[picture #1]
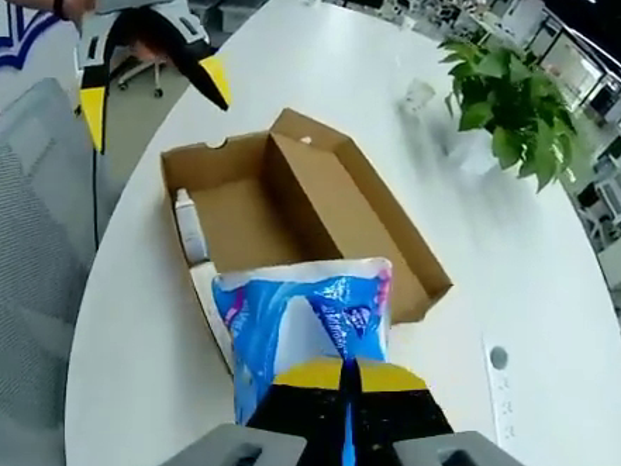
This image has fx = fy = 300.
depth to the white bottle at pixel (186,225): 351 mm.
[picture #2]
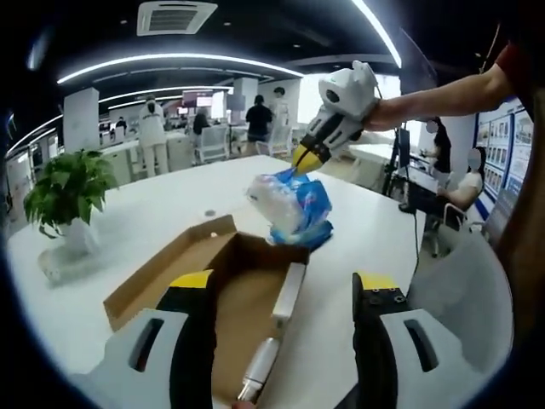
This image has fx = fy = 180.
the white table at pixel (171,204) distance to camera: 601 mm.
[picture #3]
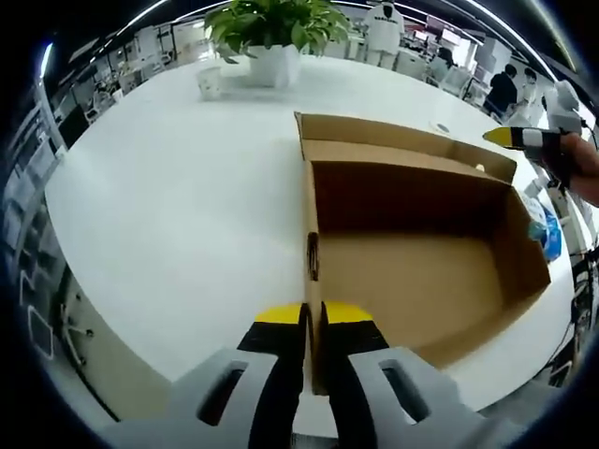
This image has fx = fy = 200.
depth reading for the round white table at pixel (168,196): 233 mm.
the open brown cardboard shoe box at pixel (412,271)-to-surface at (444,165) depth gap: 83 mm.
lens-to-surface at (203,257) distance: 189 mm.
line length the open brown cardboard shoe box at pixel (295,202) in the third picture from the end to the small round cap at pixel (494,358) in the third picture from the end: 385 mm.
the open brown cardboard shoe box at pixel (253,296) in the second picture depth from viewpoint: 308 mm.
